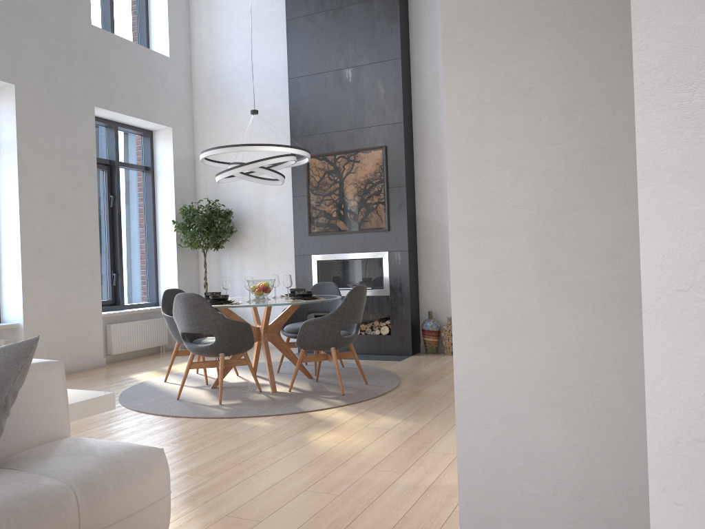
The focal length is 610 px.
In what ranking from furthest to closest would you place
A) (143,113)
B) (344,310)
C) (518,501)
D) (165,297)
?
(143,113) → (165,297) → (344,310) → (518,501)

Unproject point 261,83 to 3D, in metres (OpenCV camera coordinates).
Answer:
(-1.22, -2.41, 8.15)

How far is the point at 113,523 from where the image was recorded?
2023mm

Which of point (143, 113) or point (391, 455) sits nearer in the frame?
point (391, 455)

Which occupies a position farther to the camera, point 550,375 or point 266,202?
point 266,202

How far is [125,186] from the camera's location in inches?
317

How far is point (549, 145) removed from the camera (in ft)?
6.65

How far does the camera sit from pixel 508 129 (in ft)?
6.83

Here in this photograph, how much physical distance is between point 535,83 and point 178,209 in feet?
22.7

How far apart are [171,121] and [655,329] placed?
8216mm

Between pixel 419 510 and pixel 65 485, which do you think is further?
pixel 419 510

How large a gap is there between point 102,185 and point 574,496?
7115mm

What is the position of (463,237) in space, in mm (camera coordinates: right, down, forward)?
(392, -96, 2152)

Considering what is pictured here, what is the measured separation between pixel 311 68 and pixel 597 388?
6.30 metres

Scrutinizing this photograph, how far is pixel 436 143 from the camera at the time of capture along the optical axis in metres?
7.15

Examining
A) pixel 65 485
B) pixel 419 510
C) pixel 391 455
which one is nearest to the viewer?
pixel 65 485

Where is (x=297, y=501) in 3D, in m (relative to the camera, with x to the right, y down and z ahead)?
(-0.25, 1.07, 2.77)

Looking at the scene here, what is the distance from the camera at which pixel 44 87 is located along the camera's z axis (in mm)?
6449

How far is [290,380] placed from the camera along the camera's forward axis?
18.7 ft

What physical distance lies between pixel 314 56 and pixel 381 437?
5.21 metres

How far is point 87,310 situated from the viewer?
22.5 feet

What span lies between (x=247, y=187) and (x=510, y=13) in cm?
650

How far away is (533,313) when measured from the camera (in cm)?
206
